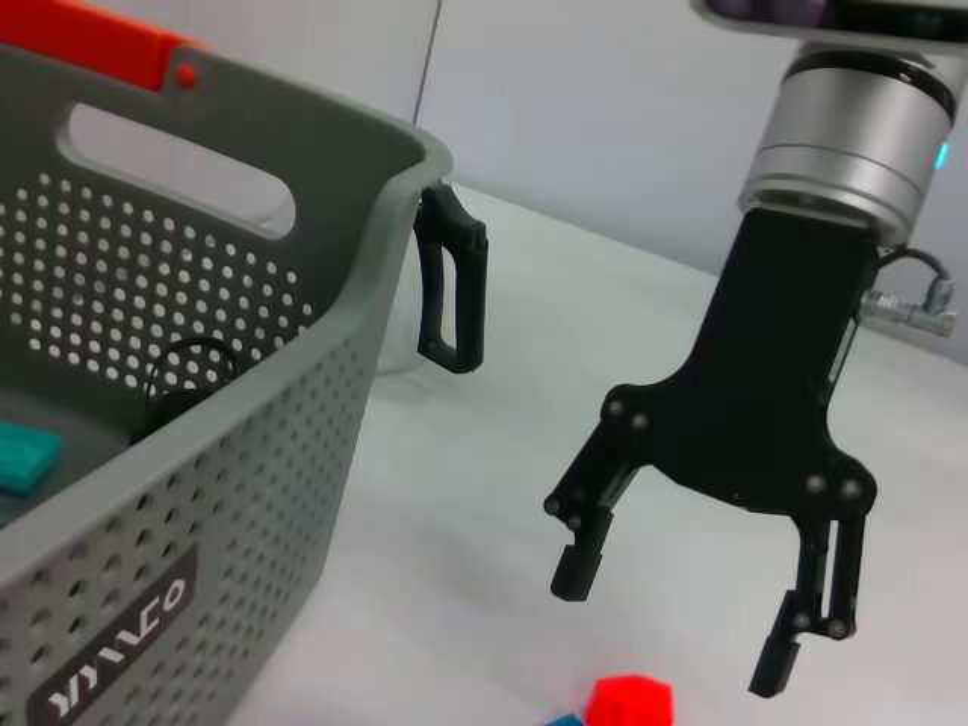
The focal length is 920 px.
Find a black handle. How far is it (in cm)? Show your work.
Position in the image: (445, 226)
Edge pixels: (450, 186), (455, 372)
Apparent size = sqrt((455 - 450)^2 + (372 - 186)^2) = 186 px
True size: about 11.1 cm
Depth = focal length * true size / apparent size = 920 * 11.1 / 186 = 54.9 cm
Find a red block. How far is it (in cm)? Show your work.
Position in the image: (629, 699)
Edge pixels: (590, 701), (672, 701)
Apparent size = 672 - 590 = 82 px
True size: about 3.3 cm
Depth = focal length * true size / apparent size = 920 * 3.3 / 82 = 37.0 cm
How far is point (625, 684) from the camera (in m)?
0.376
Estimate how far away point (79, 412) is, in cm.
44.0
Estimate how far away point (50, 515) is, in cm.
17.1
